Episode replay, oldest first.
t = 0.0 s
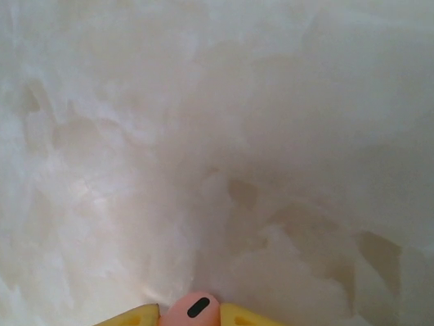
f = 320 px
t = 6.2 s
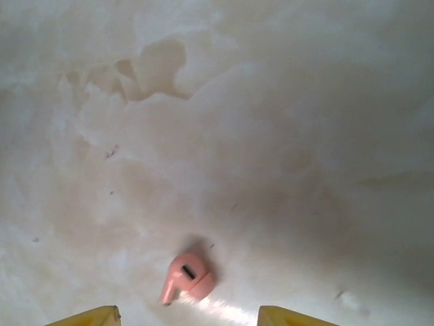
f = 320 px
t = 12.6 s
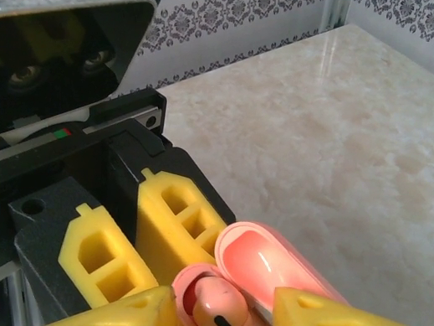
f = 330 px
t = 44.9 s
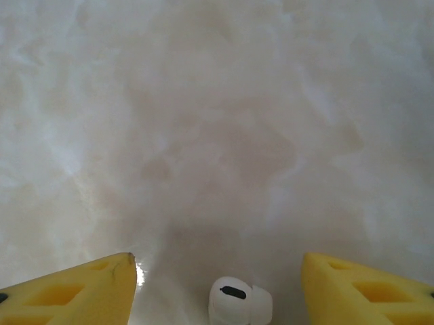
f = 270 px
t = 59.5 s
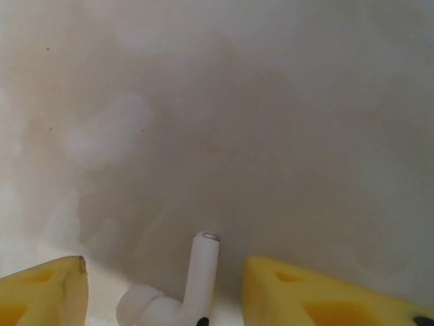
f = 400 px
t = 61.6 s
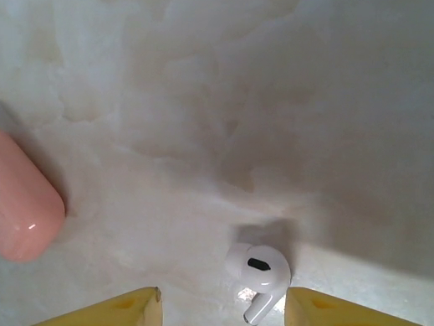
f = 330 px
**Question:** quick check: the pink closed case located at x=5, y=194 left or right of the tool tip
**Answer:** left

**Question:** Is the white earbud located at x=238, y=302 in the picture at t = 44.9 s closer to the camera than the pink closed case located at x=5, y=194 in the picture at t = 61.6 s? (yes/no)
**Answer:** yes

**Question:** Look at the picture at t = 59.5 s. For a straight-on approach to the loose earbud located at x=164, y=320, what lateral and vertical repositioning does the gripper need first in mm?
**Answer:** 0 millimetres to the left, then 7 millimetres down

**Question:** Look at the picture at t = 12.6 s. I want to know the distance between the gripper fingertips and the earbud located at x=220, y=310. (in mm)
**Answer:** around 3 millimetres

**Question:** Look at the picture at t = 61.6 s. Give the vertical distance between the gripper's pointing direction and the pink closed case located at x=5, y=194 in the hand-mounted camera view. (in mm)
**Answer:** 7 millimetres up

